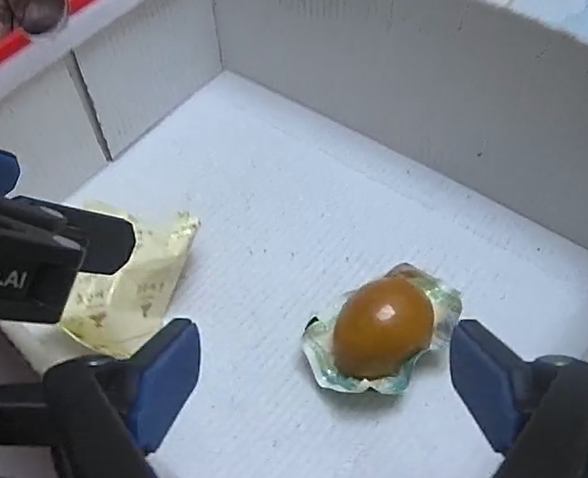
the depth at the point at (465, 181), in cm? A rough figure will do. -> 31 centimetres
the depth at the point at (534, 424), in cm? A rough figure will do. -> 8 centimetres
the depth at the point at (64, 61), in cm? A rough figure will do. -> 29 centimetres
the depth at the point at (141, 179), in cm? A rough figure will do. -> 34 centimetres
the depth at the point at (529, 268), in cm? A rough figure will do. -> 28 centimetres
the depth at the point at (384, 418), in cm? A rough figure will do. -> 25 centimetres
